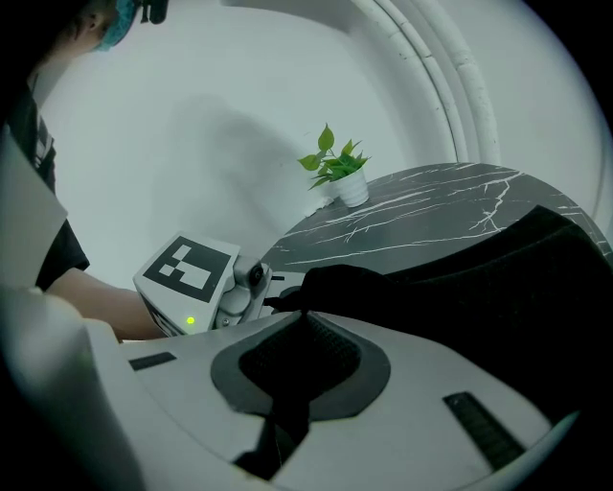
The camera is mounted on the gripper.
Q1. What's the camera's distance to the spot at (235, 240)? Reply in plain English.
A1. Somewhere near 517 mm.

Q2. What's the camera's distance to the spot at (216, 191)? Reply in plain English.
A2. Somewhere near 449 mm.

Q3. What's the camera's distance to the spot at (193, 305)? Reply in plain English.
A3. Somewhere near 73 mm.

